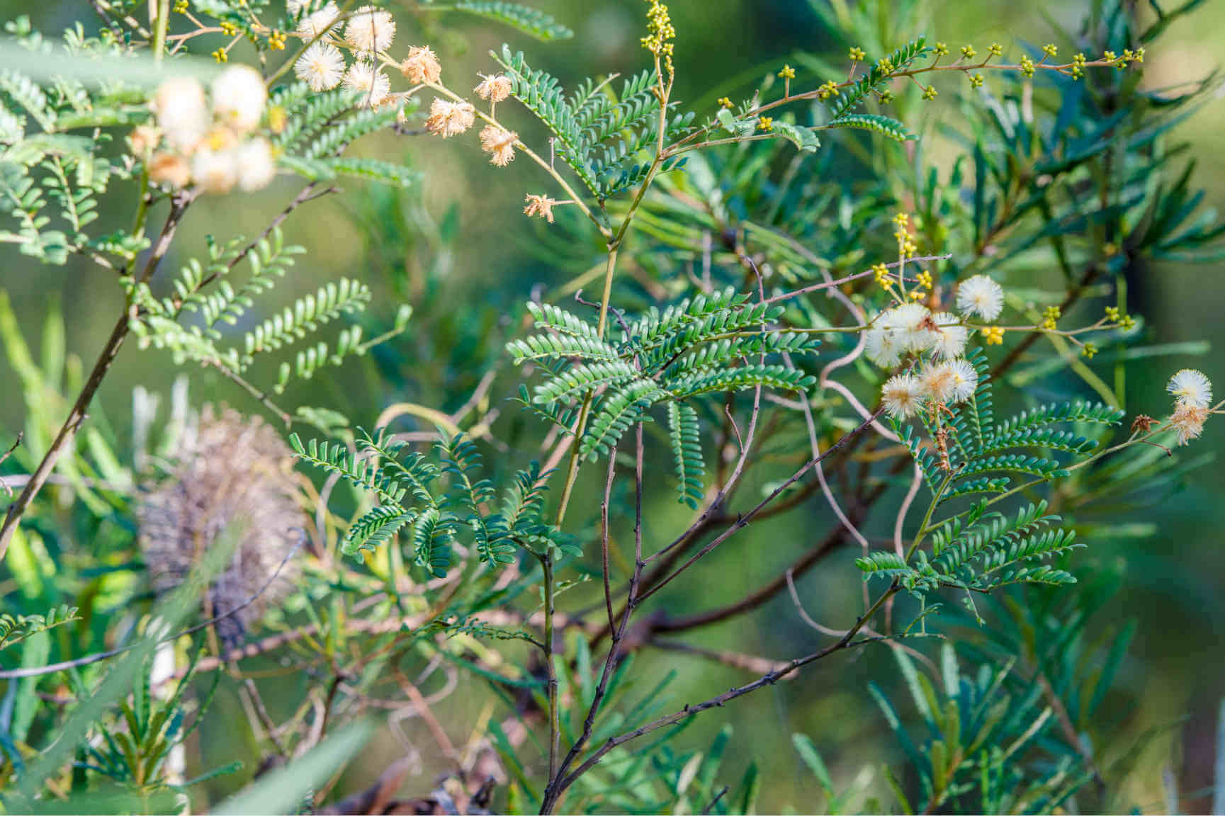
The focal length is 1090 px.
1. Of the dried seed pod @ (221, 505) and the yellow bud cluster @ (659, 29), which one is farther from the camera?
The farther one is the dried seed pod.
2. 3.3 cm of clearance, enough for the dried seed pod @ (221, 505)? Reply YES or NO.
NO
3. the thin branch @ (734, 690) how wide
Somewhere near 0.2 cm.
4. How big is the dried seed pod @ (221, 505) along its longest side?
About 7.7 cm.
